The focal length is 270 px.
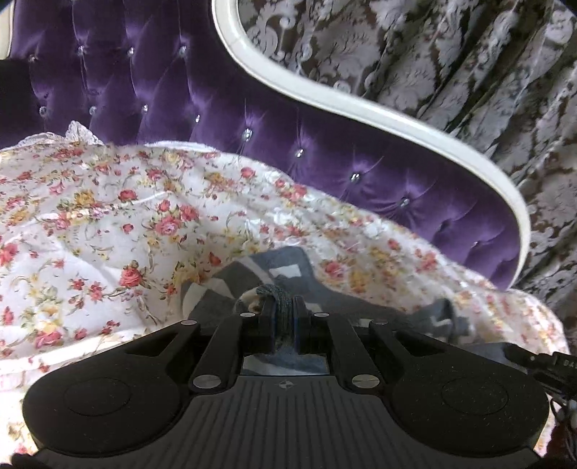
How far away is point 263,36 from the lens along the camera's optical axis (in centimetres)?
35.5

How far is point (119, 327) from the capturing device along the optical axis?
0.153m

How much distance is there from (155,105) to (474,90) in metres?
0.534

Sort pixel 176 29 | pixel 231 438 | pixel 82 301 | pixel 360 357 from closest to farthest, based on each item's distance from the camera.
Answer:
pixel 231 438
pixel 360 357
pixel 82 301
pixel 176 29

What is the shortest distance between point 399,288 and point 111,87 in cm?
54.0

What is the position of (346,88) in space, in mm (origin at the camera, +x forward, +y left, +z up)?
(390, -102, 254)

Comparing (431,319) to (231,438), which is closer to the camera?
(231,438)

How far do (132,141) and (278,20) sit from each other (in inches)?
12.61

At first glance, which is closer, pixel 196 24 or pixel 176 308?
pixel 176 308

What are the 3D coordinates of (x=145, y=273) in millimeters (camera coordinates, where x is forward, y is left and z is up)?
(198, 115, -27)

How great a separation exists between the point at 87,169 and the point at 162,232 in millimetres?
153

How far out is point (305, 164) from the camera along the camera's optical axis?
16.27 inches

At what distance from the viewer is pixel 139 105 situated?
1.184ft

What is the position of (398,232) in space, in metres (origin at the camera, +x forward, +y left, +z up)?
(0.403, -0.180, 0.012)

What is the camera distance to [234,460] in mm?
37

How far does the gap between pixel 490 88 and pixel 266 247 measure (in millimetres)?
439

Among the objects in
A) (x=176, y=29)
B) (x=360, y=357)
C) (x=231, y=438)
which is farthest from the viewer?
(x=176, y=29)

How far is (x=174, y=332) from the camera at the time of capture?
0.084m

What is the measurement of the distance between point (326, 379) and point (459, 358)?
4.1 centimetres

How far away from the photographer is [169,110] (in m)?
0.376

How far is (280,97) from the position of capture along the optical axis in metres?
0.385

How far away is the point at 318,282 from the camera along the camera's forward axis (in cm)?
26.0

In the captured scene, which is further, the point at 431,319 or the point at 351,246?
the point at 351,246
